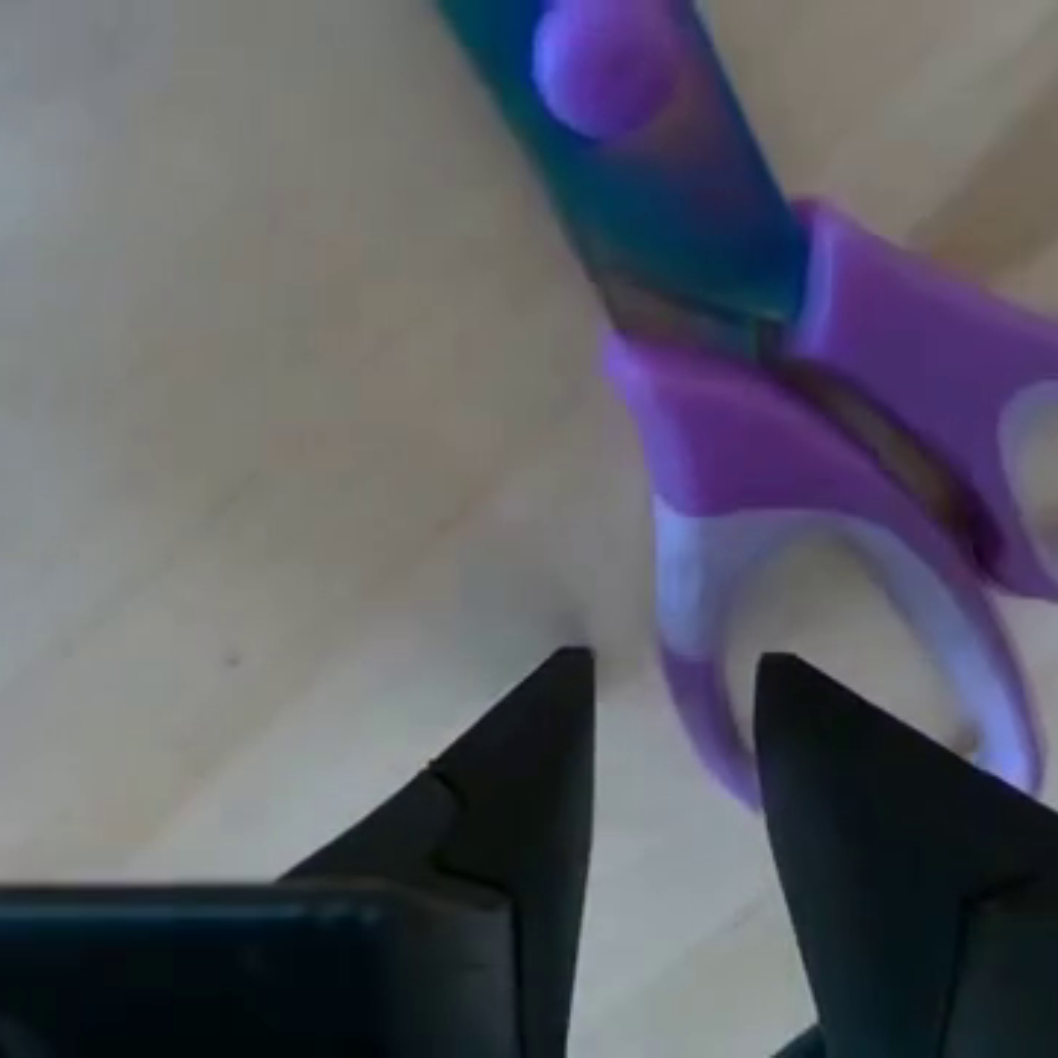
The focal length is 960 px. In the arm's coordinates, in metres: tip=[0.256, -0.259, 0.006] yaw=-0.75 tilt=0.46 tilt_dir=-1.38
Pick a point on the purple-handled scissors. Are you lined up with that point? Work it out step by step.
Purple-handled scissors: at (941, 368)
Where the gripper would land: (681, 688)
Error right in the picture: about 0.023 m
Error up in the picture: about 0.039 m
Picture right, in the arm's axes = (cos(yaw), sin(yaw)) = (cos(-0.75), sin(-0.75)) = (0.732, -0.682)
Picture up, in the arm's axes = (-sin(yaw), cos(yaw)) = (0.682, 0.732)
Move = error right * picture right + error up * picture up = 0.023 * (0.732, -0.682) + 0.039 * (0.682, 0.732) = (0.043, 0.013) m
Target = tip + move = (0.256, -0.259) + (0.043, 0.013) = (0.299, -0.246) m
Length of the move = sqrt(0.043^2 + 0.013^2) = 0.045 m
Lined up (within 0.02 m)? 0.045 >= 0.02, so no
